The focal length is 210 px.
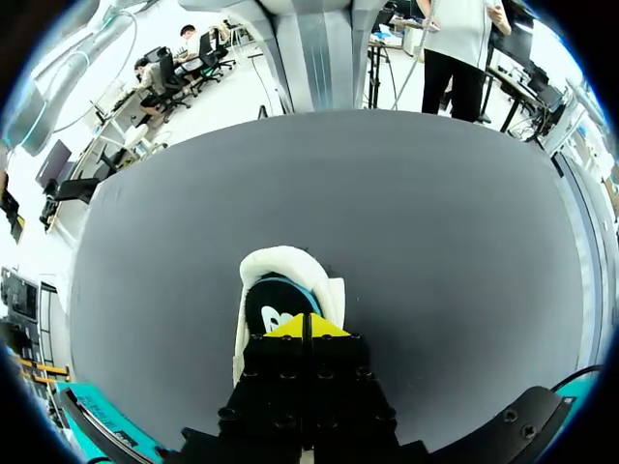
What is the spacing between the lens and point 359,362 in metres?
0.067

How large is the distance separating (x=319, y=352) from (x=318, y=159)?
0.926 ft

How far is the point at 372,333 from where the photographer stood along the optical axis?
0.649 feet

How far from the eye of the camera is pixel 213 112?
1861mm

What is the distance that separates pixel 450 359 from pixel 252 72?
3.508 meters

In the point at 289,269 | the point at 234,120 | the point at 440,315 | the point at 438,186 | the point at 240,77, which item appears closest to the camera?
the point at 289,269

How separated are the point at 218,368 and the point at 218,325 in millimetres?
59

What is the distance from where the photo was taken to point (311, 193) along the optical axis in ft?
0.912

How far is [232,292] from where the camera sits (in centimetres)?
23.7

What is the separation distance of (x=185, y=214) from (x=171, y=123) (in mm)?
2852

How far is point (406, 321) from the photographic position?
19.6 centimetres

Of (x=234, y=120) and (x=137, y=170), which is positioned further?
(x=234, y=120)

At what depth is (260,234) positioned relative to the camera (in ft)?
0.864

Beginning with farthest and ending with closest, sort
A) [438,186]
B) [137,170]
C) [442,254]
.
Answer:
[137,170]
[438,186]
[442,254]

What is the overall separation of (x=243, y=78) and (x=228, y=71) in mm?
945

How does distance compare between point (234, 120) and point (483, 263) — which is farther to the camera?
point (234, 120)

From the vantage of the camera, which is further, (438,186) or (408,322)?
(438,186)

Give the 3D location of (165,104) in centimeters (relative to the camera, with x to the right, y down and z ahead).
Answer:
(-216.8, -201.5, 205.4)

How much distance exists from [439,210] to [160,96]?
3.503 meters

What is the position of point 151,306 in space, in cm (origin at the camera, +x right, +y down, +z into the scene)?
(-25.0, 11.2, 24.2)

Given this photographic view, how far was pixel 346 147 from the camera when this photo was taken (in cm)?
30.6

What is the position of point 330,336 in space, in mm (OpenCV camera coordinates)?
(10, 46, 86)

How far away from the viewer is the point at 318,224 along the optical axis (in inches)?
10.14
